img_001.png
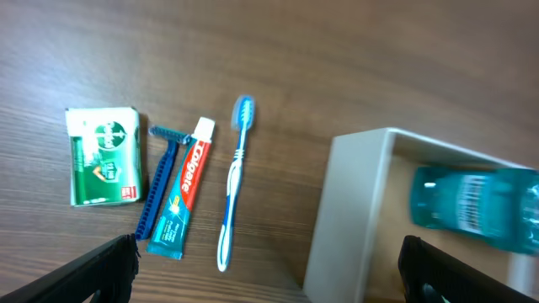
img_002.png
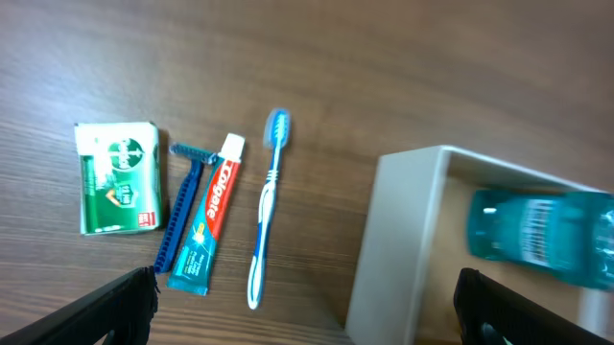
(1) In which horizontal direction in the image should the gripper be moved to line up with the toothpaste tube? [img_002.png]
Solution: left
